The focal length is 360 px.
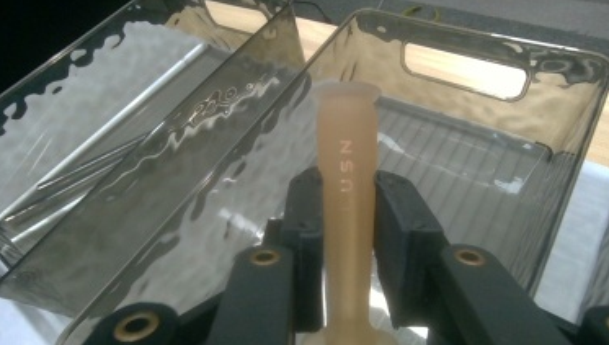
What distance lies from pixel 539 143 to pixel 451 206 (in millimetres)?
80

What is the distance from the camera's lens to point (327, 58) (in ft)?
0.78

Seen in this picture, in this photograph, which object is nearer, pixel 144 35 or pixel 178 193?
pixel 178 193

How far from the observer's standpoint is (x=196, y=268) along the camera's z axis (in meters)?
0.21

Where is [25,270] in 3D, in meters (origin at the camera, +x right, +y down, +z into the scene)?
(-0.141, 0.049, 0.182)

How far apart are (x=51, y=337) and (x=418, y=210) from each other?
267 mm

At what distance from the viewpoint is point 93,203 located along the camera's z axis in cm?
19.9

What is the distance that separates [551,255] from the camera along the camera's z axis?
20.0cm

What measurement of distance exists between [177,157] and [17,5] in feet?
1.07

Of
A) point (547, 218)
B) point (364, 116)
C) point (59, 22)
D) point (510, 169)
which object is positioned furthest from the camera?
point (59, 22)

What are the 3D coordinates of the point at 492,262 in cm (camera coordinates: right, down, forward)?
(3.5, 1.7, 6.5)

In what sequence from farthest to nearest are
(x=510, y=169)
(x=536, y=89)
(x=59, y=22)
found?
(x=59, y=22) > (x=510, y=169) > (x=536, y=89)

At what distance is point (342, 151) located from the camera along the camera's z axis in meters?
0.09

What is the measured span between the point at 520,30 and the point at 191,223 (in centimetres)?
150.5

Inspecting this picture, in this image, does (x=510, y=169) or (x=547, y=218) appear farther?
(x=510, y=169)

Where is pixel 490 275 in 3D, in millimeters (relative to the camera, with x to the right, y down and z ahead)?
(33, 18, 61)

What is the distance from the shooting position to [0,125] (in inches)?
10.91

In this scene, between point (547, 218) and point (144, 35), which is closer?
point (547, 218)

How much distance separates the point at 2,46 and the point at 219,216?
1.221ft

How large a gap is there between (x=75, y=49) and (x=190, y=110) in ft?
0.49

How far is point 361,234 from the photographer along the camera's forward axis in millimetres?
84

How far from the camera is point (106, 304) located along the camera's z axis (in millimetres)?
162

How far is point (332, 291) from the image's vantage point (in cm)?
8.1
